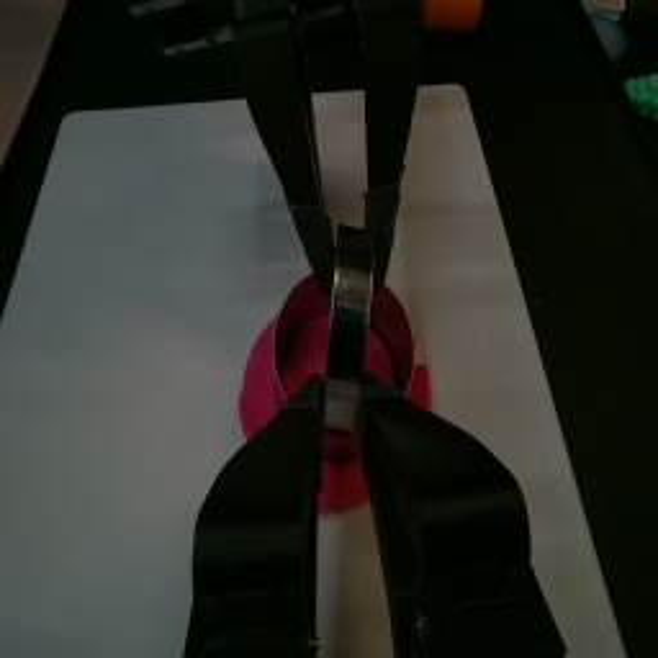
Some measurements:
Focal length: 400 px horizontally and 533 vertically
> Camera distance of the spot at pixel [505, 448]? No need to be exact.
Approx. 17 centimetres
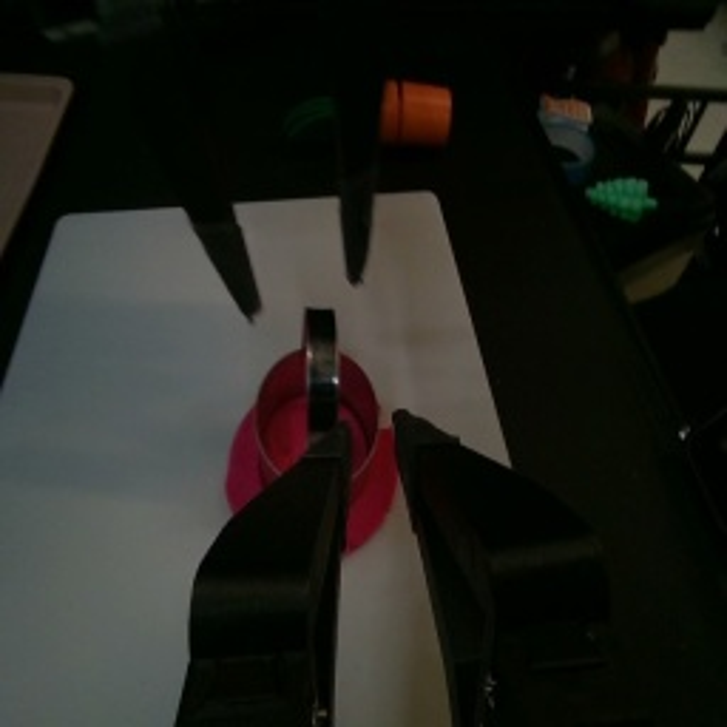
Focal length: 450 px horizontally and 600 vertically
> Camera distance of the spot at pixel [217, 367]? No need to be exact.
Approx. 25 centimetres
